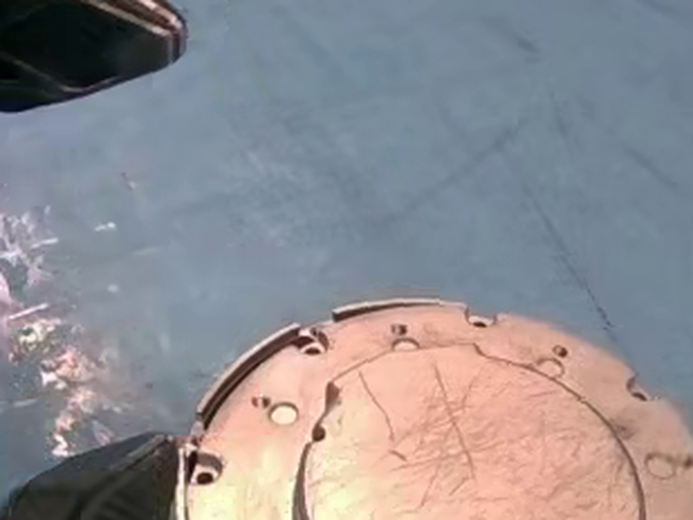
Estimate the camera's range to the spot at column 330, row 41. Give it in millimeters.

roughly 314 millimeters

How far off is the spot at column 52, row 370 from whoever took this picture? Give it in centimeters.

roughly 20.9 centimeters

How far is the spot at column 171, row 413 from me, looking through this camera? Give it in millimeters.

roughly 204 millimeters

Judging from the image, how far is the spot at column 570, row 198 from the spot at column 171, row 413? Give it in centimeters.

roughly 13.8 centimeters

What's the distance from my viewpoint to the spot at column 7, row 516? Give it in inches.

roughly 3.0 inches

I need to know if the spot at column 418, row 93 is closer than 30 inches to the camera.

yes

